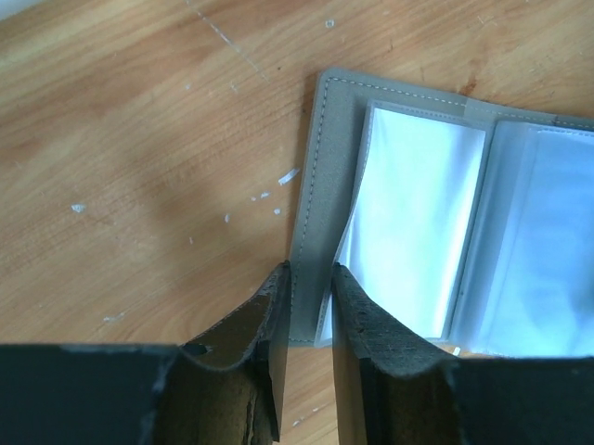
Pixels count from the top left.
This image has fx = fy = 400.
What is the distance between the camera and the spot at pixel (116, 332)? 14.4 centimeters.
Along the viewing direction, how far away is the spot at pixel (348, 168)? 14.7 centimeters.
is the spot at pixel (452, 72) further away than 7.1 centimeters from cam Yes.
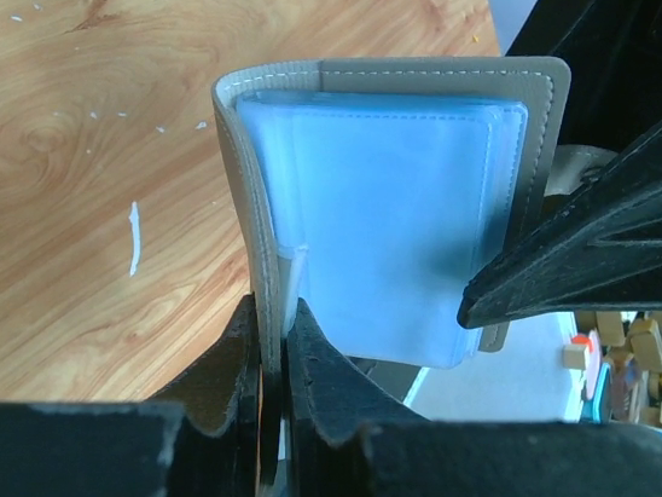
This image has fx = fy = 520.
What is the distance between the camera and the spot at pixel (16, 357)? 18.8 centimeters.
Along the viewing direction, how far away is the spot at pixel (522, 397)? 67.8 centimeters.
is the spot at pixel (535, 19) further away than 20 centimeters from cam No.
